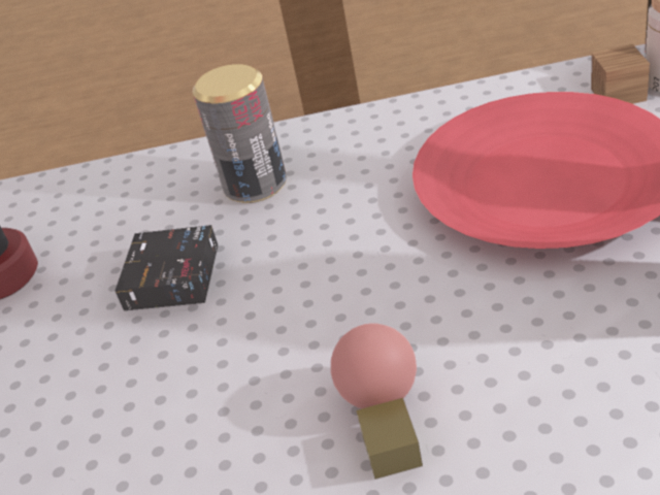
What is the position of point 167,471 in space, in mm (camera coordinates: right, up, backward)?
(-116, -161, -628)

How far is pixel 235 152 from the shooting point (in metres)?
0.822

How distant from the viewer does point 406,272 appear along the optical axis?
0.747 m

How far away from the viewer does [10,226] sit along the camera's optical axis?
908 mm

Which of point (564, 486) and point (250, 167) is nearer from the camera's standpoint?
point (564, 486)

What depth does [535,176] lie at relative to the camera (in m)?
0.811

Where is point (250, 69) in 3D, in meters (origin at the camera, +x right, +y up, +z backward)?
(-0.075, 0.166, -0.818)

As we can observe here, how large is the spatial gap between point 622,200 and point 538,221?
7.5 cm

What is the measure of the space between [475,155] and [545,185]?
0.082 m

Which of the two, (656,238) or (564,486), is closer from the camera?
(564,486)

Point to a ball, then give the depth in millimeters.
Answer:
(372, 365), 598 millimeters

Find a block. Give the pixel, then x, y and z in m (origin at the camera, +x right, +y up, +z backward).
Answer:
(620, 74), at (0.287, 0.171, -0.860)

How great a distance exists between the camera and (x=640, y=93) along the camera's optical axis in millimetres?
876

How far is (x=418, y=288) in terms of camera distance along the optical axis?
0.729m

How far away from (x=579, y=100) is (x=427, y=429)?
41.3 centimetres

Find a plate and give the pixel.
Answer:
[549, 169]

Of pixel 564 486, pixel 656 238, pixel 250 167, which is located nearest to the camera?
pixel 564 486

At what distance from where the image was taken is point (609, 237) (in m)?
0.701

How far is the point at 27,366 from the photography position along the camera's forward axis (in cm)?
73.9

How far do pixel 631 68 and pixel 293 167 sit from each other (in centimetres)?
35.0
